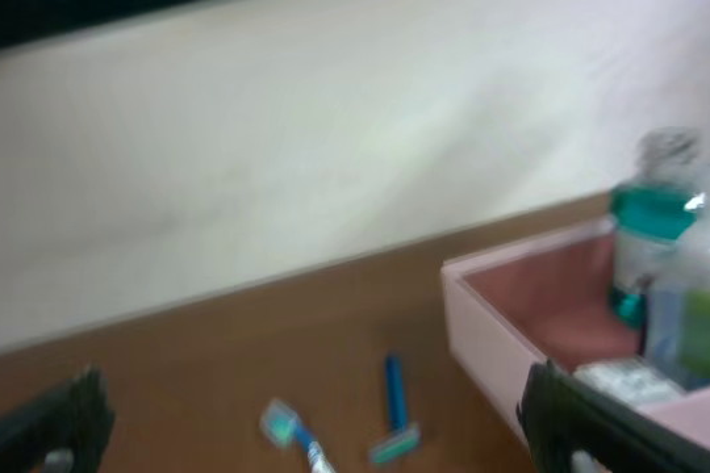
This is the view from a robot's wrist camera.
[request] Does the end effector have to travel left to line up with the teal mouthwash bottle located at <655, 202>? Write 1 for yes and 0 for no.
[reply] 0
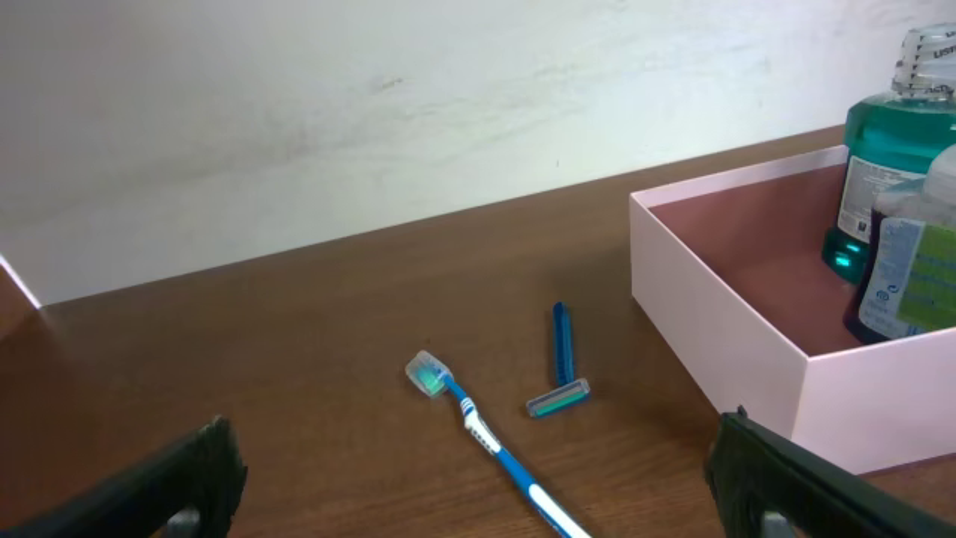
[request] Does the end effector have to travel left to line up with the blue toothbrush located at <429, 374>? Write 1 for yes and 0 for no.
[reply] 1
